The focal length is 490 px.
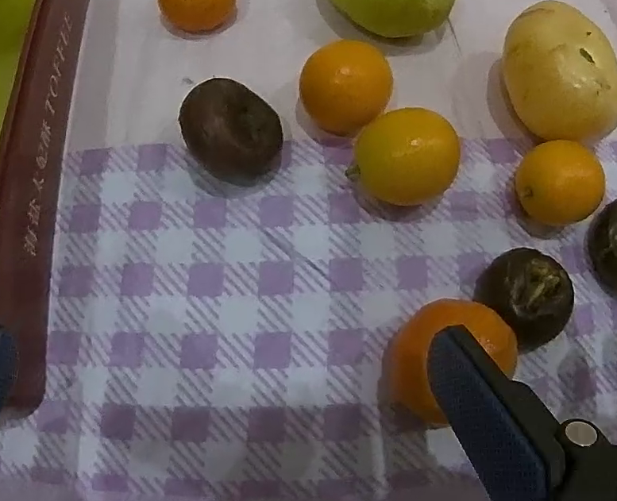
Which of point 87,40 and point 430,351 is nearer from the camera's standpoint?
point 430,351

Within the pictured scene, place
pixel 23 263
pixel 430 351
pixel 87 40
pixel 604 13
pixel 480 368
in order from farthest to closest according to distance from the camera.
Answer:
1. pixel 604 13
2. pixel 87 40
3. pixel 23 263
4. pixel 430 351
5. pixel 480 368

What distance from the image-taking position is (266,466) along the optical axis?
15.5cm

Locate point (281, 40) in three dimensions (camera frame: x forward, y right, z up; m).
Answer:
(0.216, -0.011, 0.099)

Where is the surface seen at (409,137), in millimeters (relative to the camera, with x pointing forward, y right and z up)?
(166, 36, 38)

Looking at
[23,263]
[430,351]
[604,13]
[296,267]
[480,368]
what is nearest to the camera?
[480,368]

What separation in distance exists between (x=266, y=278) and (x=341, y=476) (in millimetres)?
77

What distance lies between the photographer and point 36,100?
0.16 meters

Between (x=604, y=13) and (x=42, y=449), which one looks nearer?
(x=42, y=449)

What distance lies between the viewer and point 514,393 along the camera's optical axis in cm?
8.4

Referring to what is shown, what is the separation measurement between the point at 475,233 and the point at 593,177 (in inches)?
2.20

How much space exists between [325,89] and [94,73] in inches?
4.47

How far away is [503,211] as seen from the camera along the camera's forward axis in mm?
195

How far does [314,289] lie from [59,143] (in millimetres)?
121

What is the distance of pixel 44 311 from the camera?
0.527 feet

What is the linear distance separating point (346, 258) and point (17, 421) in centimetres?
13.7

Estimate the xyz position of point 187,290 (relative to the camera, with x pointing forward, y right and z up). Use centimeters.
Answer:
(17.3, -4.3, -1.5)

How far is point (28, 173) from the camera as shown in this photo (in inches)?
5.89

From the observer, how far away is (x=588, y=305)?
7.26 inches

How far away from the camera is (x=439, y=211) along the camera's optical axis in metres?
0.19

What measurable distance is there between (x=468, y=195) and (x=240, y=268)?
98mm

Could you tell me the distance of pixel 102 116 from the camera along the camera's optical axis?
195mm

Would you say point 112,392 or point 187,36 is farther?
point 187,36
